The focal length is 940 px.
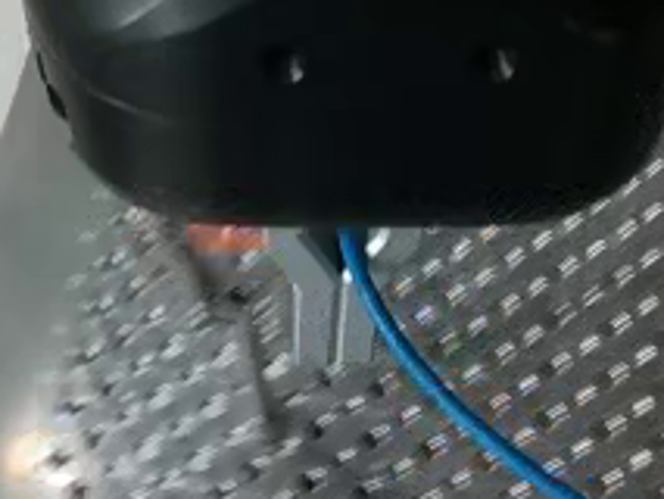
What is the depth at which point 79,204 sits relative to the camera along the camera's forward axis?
1.229 feet

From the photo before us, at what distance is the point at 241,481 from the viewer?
0.332 metres

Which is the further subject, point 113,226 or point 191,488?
point 113,226

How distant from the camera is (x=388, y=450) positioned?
33.6 cm

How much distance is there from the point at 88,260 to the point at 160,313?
38 millimetres

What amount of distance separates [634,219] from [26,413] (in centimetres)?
23.9

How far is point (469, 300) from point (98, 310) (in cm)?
14.0

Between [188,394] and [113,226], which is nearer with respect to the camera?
[188,394]

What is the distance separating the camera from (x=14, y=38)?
416mm

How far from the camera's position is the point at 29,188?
0.379 m

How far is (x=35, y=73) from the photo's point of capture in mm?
404

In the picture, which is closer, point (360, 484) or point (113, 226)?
point (360, 484)

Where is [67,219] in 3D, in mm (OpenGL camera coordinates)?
(-106, 12, -372)

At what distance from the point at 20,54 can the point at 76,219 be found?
0.300 ft

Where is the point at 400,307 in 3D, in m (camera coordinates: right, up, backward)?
(0.025, -0.022, -0.355)

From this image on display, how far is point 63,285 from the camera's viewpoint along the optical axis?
1.183 ft

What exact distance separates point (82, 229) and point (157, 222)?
30 mm

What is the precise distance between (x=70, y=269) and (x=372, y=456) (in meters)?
0.136

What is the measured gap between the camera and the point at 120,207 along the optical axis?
14.67 inches

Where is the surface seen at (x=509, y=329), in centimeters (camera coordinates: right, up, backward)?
(6.4, -2.9, -35.0)

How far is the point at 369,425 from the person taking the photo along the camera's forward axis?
338 millimetres
